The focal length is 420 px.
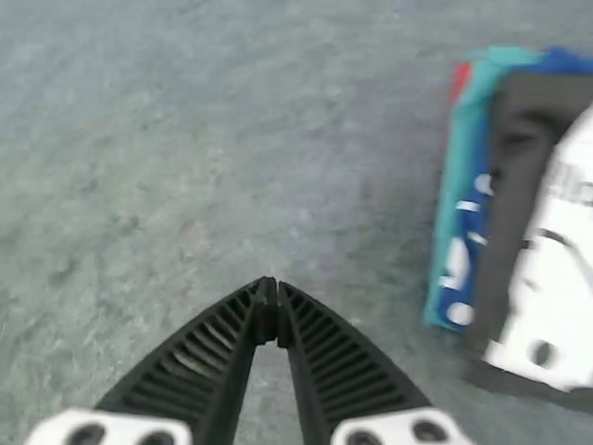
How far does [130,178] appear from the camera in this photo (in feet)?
0.902

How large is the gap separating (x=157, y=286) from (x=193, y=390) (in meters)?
0.177

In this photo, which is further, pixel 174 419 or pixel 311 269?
pixel 311 269

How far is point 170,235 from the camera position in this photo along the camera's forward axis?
261mm

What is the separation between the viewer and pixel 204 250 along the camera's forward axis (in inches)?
10.08

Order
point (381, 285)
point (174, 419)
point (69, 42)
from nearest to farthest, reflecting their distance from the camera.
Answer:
point (174, 419) → point (381, 285) → point (69, 42)

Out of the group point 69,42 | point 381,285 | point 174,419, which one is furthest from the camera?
point 69,42

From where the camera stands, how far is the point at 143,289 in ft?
0.828

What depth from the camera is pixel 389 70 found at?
0.928 feet

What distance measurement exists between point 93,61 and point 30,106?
54 millimetres

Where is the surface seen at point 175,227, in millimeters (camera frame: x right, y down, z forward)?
(-73, 5, 262)

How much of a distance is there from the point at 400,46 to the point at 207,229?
179mm

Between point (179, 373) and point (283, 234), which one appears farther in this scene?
point (283, 234)

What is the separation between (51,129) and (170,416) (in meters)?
0.276

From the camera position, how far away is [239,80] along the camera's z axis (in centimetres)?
29.1

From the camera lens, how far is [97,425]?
7.1 cm

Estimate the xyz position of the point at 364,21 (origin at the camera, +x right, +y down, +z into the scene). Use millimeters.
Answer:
(50, -138, 297)

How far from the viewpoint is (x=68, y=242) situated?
26.6cm

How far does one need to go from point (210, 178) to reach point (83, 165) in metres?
0.087

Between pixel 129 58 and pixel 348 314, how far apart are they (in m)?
0.236

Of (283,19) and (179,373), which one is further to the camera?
(283,19)

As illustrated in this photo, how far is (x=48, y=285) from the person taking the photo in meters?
0.260

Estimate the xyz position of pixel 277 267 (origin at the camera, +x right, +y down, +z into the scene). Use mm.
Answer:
(-9, 29, 250)
